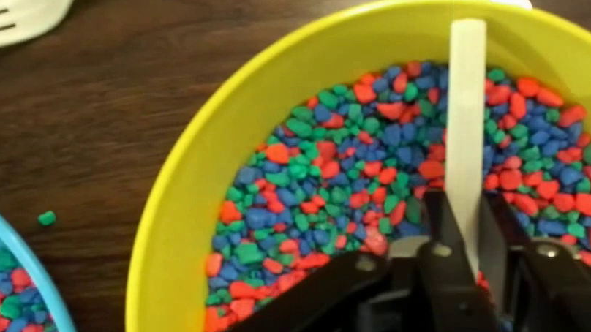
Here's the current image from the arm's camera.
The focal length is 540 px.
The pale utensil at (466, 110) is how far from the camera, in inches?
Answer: 6.2 in
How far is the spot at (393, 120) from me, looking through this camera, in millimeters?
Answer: 178 mm
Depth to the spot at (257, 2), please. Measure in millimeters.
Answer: 217 mm
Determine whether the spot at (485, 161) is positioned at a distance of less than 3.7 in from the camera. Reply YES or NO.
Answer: NO
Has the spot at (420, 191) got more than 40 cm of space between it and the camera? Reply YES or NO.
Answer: NO
